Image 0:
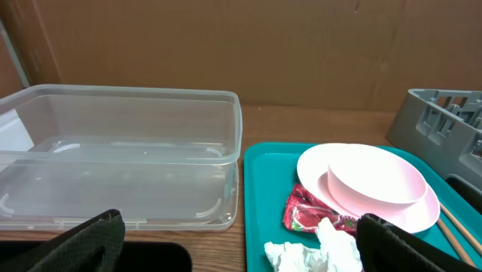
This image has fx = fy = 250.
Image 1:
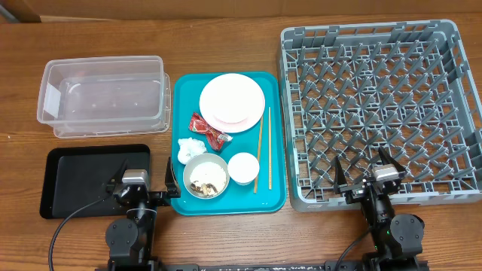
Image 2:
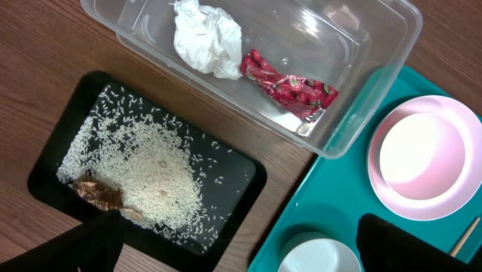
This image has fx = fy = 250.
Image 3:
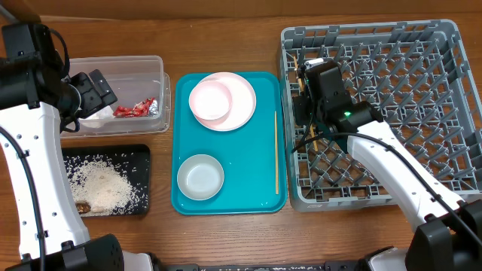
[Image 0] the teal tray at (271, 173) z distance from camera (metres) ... 0.379
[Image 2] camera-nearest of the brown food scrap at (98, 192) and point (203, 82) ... point (203, 82)
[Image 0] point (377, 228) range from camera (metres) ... 0.083
